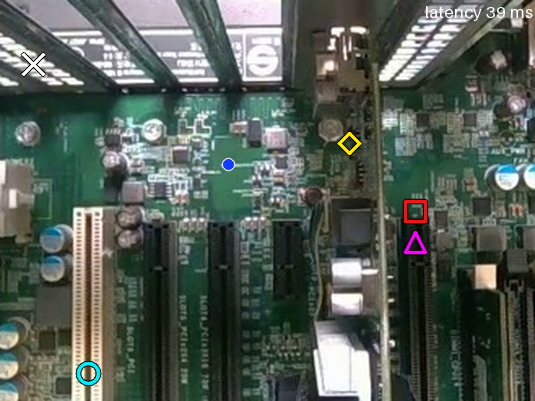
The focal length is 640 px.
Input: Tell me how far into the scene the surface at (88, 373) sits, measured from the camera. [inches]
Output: 7.9
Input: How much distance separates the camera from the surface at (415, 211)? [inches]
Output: 8.3
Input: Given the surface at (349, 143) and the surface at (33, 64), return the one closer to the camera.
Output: surface at (33, 64)
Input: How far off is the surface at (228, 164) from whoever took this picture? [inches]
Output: 8.4
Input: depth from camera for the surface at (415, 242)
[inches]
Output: 8.1
